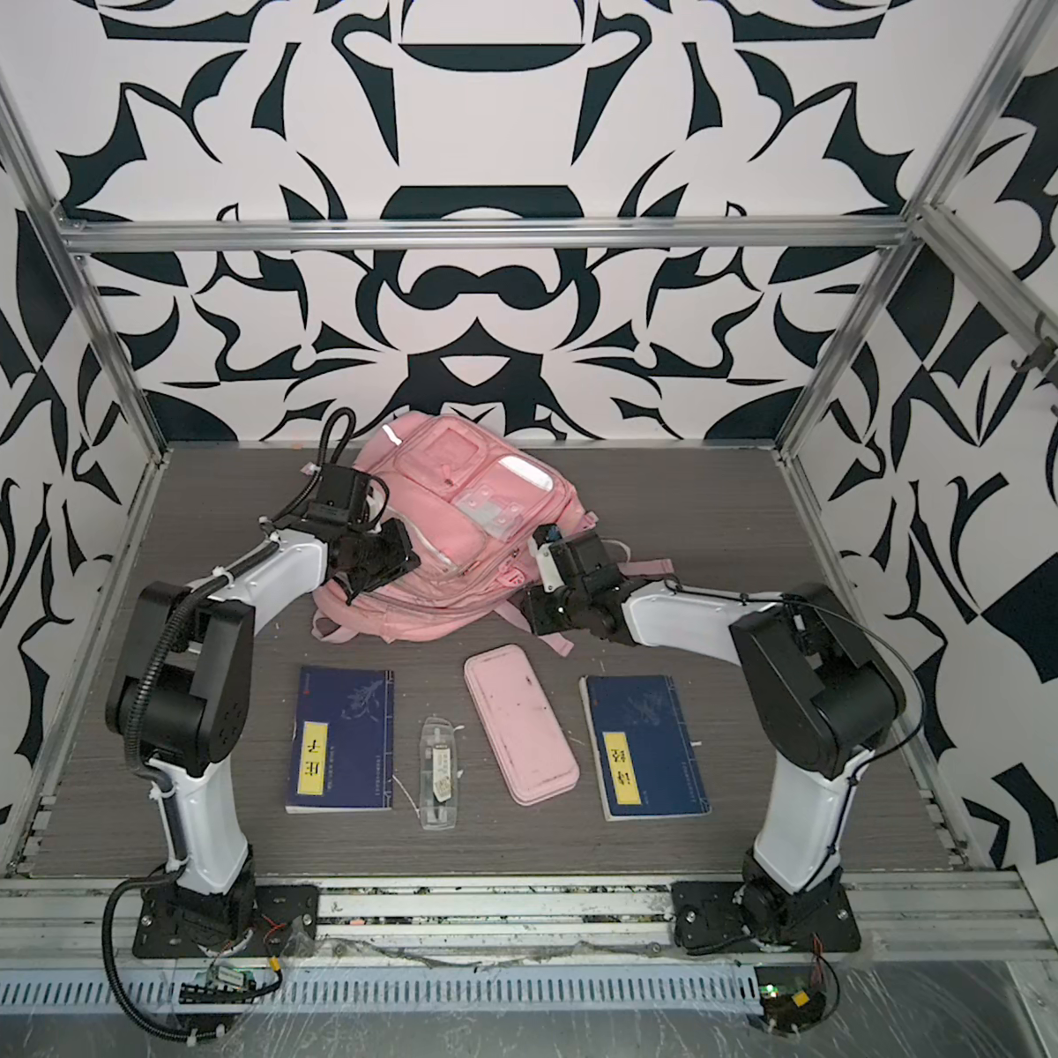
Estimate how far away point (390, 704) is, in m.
0.921
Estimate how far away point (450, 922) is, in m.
0.768
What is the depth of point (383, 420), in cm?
124.0
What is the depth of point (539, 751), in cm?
86.0
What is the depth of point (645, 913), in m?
0.771
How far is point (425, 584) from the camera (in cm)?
97.6
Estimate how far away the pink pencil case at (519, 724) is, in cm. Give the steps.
True size ≈ 9.2 cm
Endpoints: (488, 739), (550, 708)
Size in pixels = √((550 − 488)² + (739 − 708)²) = 69 px
Focal length ≈ 670 px
Depth = focal length × true size ÷ size in pixels = 670 × 9.2 ÷ 69 = 89.3 cm
